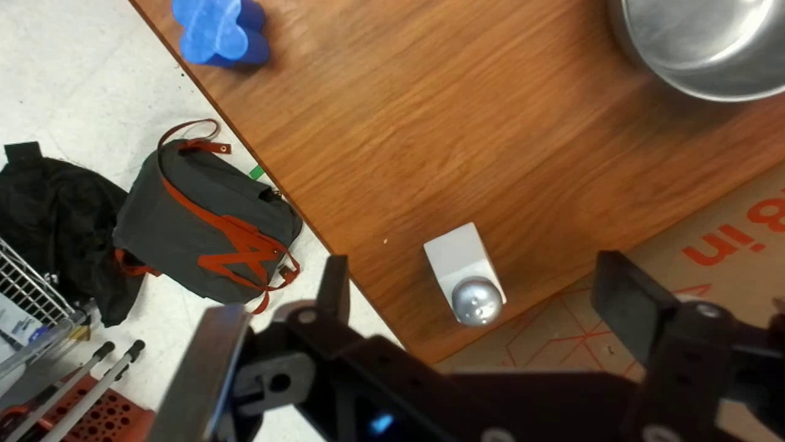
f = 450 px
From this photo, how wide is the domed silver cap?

Roughly 2.7 centimeters.

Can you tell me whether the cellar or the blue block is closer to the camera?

Pretty sure it's the blue block.

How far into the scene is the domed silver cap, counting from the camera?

23.9 centimeters from the camera.

